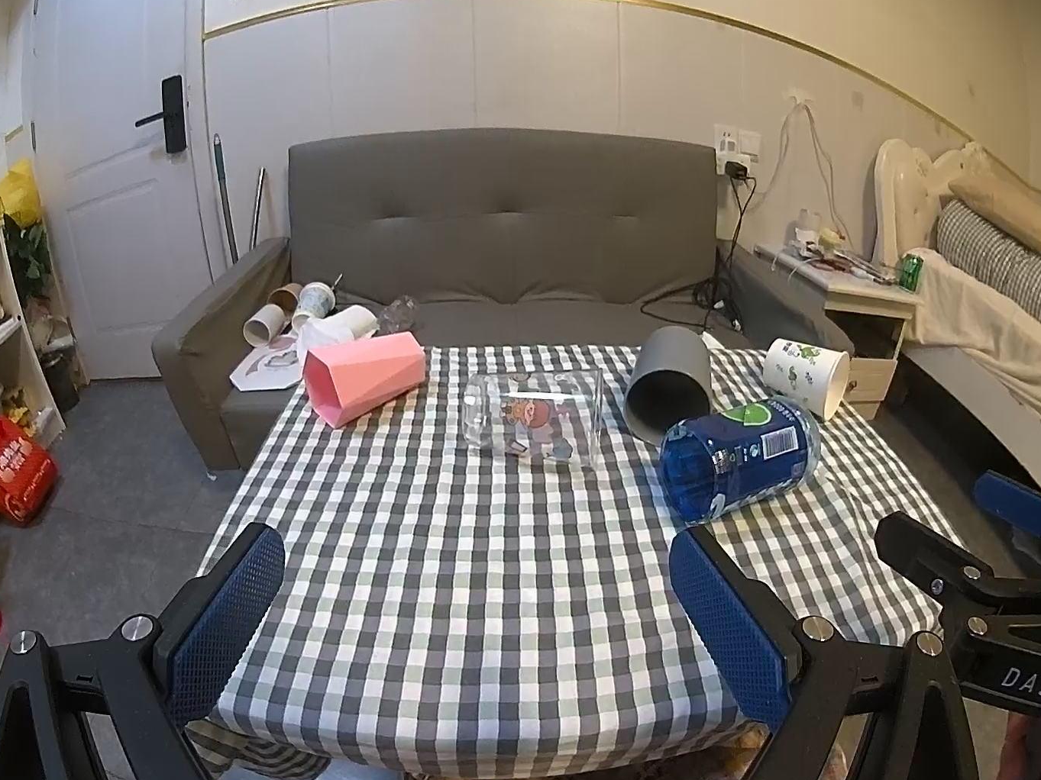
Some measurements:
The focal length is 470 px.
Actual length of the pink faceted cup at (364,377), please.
10.8 centimeters.
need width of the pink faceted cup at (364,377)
5.8 centimeters.
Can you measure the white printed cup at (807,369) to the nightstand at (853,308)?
94.7 centimeters.
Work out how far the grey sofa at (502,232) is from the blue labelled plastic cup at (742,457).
99.5 centimeters.
